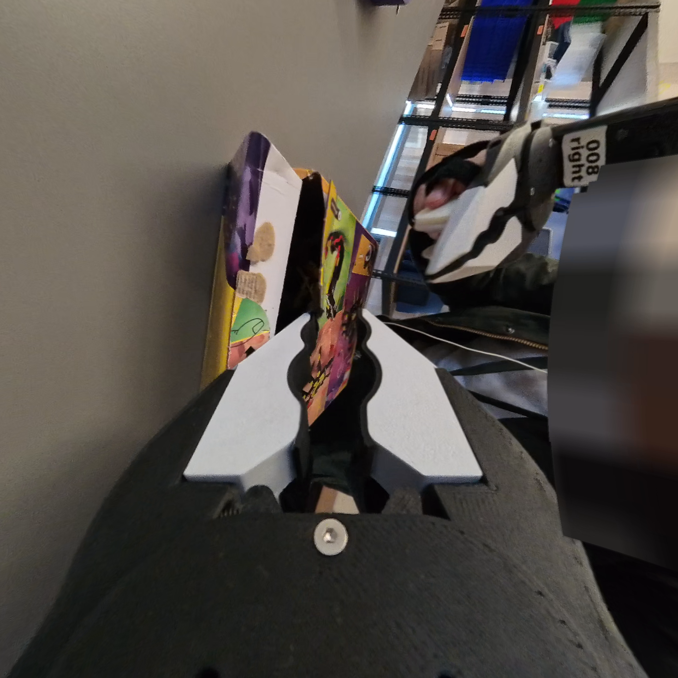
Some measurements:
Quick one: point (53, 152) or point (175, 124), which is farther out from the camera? That's point (175, 124).
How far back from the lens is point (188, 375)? I'd estimate 5.3 inches.
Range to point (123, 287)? Estimated at 3.8 inches.
